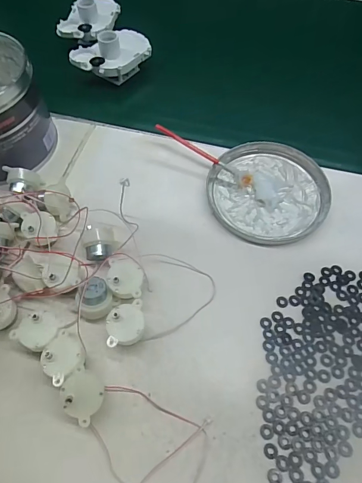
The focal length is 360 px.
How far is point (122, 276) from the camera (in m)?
0.316
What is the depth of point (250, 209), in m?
0.389
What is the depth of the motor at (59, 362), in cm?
29.6
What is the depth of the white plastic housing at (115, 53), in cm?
48.9
